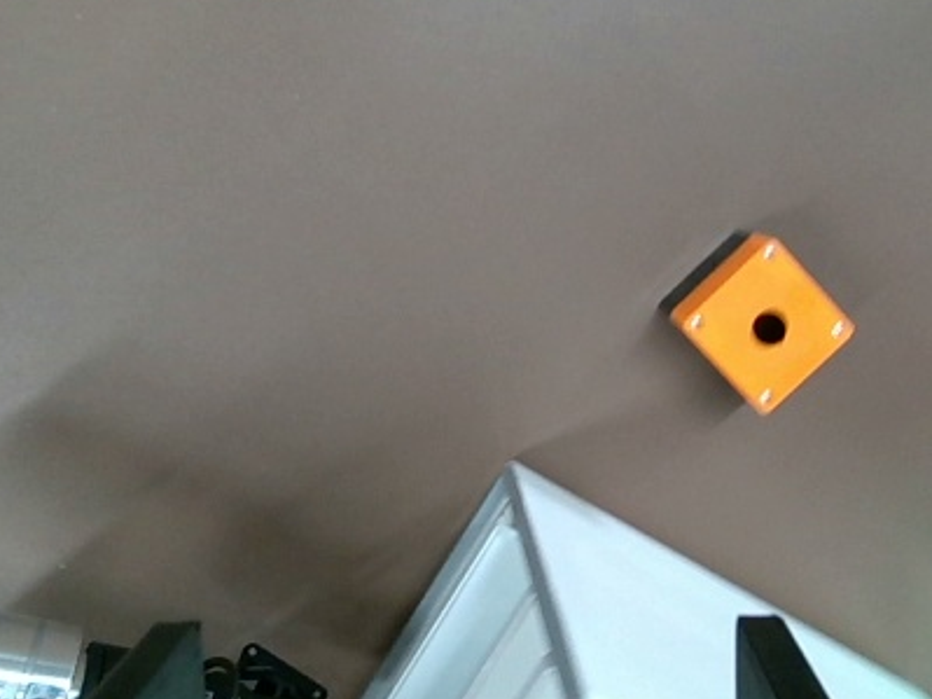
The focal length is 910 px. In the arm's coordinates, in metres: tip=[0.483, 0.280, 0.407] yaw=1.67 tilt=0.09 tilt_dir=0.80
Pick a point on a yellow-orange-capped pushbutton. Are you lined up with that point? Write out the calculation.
Yellow-orange-capped pushbutton: pixel (753, 312)
Going straight down, the gripper lands at: (467, 282)
Error right in the image ~ 0.164 m
Error up in the image ~ -0.011 m
Image right, in the arm's axes = (cos(yaw), sin(yaw)) = (cos(1.67), sin(1.67)) = (-0.099, 0.995)
Image up, in the arm's axes = (-sin(yaw), cos(yaw)) = (-0.995, -0.099)
Move = error right * image right + error up * image up = 0.164 * (-0.099, 0.995) + (-0.011) * (-0.995, -0.099) = (-0.005, 0.164) m
Target = tip + move = (0.483, 0.280) + (-0.005, 0.164) = (0.478, 0.444) m
Distance to move = sqrt((-0.005)**2 + 0.164**2) = 0.164 m
Lined up (within 0.02 m)? 0.164 >= 0.02, so no
